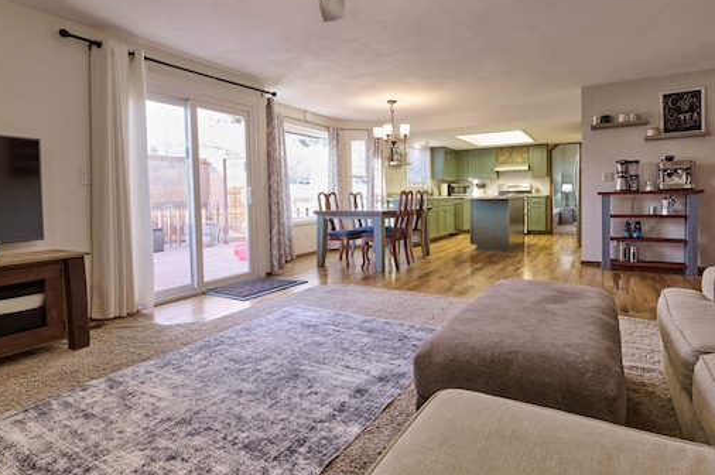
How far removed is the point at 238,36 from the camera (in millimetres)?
3369

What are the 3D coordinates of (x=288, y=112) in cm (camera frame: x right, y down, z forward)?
(-105, -196, 604)

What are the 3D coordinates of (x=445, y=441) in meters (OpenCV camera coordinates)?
(0.18, 0.41, 0.80)

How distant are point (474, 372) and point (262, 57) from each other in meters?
3.66

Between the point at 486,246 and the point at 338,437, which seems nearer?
the point at 338,437

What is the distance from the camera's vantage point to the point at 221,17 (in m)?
3.01

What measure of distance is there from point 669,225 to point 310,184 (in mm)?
5233

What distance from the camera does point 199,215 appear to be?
4204 mm

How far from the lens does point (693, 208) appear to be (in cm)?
428

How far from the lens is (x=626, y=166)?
4.71m

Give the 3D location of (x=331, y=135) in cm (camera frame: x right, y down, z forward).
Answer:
(-45, -184, 690)

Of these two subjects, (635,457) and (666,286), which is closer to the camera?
(635,457)

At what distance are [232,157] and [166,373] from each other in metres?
2.92

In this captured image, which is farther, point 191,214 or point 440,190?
point 440,190

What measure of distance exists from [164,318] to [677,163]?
18.9 feet

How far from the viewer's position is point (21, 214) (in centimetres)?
281

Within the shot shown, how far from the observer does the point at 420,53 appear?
3.71 m

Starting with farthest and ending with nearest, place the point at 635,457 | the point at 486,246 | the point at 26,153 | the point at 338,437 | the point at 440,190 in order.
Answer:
the point at 440,190
the point at 486,246
the point at 26,153
the point at 338,437
the point at 635,457

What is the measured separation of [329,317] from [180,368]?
115 centimetres

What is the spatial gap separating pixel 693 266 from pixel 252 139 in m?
5.38

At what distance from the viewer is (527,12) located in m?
2.83

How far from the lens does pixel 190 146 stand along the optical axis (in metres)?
4.08

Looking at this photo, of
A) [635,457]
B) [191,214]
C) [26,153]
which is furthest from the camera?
[191,214]
